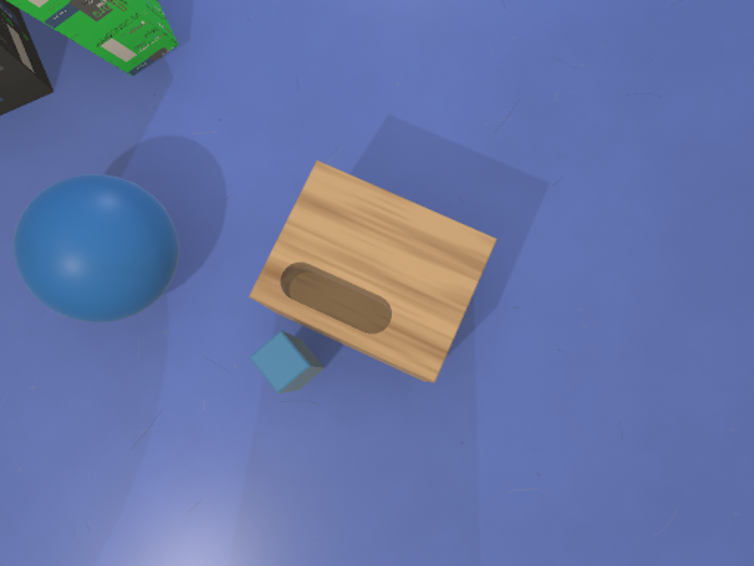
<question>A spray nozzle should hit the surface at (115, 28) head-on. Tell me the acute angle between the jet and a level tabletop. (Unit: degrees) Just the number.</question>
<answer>0</answer>
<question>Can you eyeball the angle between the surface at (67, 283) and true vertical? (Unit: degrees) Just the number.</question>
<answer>52</answer>
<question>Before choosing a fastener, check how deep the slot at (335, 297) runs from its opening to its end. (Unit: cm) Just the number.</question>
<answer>2.2</answer>
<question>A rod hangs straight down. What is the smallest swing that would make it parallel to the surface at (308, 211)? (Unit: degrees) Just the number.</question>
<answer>90</answer>
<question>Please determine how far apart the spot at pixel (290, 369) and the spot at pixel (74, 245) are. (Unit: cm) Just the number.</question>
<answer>9.8</answer>
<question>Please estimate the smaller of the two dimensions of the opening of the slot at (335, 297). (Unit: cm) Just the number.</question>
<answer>1.6</answer>
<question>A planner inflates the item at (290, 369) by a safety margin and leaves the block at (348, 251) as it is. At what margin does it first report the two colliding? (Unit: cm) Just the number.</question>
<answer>0.7</answer>
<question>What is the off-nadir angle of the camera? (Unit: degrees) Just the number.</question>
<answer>9</answer>
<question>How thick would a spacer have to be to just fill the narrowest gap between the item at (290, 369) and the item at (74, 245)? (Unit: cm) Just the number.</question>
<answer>5.6</answer>
